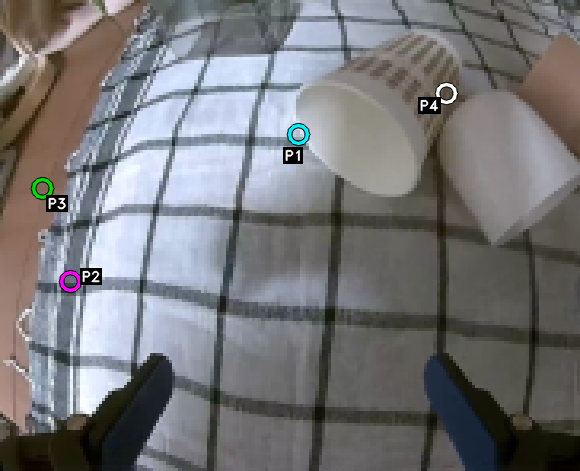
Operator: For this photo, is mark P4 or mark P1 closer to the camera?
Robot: Mark P4.
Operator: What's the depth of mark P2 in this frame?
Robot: 19.8 centimetres.
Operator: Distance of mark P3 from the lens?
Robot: 25.4 centimetres.
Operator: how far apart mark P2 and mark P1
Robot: 20.1 centimetres.
